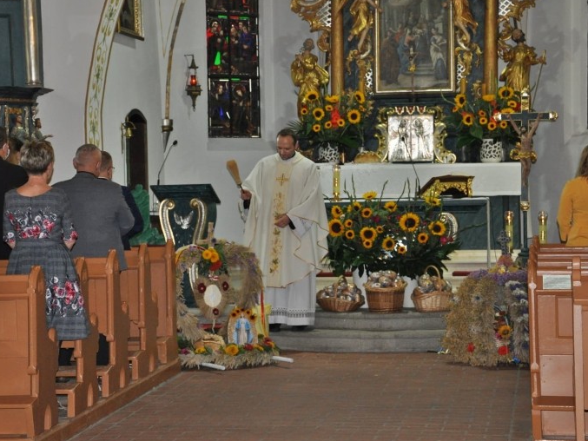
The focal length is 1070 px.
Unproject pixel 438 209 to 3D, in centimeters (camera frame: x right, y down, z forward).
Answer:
(197, -15, 1454)

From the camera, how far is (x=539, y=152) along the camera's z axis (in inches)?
694

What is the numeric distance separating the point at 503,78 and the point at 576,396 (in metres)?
11.8

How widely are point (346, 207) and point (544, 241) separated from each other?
8.47 feet

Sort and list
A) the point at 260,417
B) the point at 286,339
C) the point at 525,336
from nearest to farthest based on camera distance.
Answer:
the point at 260,417 → the point at 525,336 → the point at 286,339

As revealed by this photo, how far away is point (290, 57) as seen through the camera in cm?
1832

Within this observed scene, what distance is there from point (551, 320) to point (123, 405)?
321cm

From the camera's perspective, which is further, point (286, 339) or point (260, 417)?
point (286, 339)

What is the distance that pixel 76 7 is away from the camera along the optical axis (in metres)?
13.3

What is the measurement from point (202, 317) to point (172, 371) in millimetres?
2095

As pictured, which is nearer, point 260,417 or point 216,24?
point 260,417

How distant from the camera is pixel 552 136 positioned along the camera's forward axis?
17.6 meters

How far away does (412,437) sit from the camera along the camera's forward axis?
20.9 feet

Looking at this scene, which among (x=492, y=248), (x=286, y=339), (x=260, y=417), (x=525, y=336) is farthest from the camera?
(x=492, y=248)

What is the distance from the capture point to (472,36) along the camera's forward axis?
17.1m

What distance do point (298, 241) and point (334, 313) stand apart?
0.80 metres

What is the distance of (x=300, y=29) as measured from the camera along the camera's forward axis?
18.3 metres

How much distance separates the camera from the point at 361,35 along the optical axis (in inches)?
683

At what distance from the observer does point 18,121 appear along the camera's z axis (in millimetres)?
10514

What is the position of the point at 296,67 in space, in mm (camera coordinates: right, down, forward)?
(42, -2467, 17154)

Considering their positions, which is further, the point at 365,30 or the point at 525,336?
the point at 365,30

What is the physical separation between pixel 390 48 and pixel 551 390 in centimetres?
1213

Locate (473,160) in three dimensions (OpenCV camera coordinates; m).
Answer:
(2.86, -0.96, 16.94)
